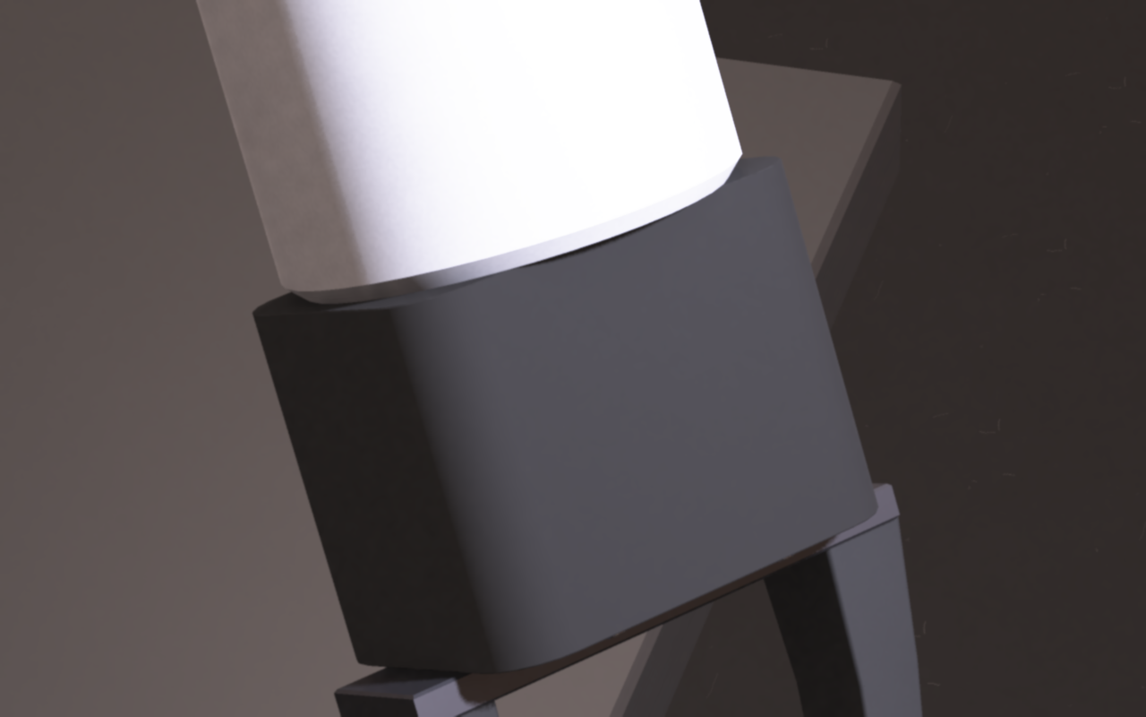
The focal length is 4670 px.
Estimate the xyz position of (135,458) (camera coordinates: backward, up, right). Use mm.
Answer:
(-1066, -23, -100)

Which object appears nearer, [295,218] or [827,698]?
[295,218]

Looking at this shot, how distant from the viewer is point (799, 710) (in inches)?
96.06

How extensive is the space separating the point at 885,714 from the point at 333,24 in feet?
0.502

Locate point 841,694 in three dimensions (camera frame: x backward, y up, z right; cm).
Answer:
(-75.9, -5.4, 4.4)

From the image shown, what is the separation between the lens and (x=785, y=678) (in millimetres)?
2462

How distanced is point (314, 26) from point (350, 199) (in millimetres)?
26

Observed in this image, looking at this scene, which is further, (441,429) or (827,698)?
(827,698)

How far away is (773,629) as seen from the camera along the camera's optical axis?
8.192ft

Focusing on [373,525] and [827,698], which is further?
[827,698]

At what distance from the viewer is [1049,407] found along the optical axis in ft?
8.733

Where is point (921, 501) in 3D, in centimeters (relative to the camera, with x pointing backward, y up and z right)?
(-259.0, -7.9, 19.3)

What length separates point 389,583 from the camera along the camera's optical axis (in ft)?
2.354

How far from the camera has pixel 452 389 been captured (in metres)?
0.692

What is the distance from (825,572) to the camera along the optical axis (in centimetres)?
75.1

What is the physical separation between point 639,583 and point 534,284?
0.049 m

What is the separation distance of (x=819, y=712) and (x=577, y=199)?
4.57 inches

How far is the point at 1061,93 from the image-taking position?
9.659 ft

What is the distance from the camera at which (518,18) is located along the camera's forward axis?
687mm

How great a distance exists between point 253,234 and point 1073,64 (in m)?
1.879

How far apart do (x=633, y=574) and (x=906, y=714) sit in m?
0.074
